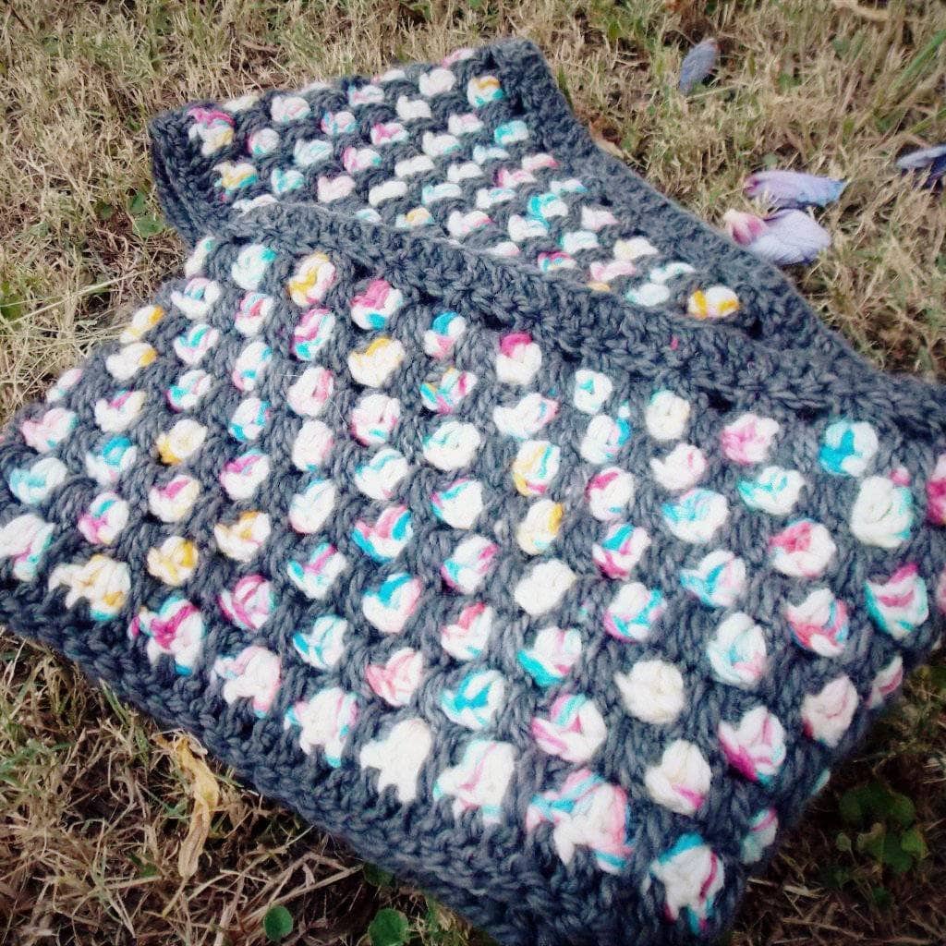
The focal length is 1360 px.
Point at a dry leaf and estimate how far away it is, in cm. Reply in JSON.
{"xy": [201, 804], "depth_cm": 49.1}
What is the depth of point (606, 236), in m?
0.539
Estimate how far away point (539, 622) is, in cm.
45.2
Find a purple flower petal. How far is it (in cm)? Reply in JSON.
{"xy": [794, 188], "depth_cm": 59.5}
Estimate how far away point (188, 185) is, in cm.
58.0
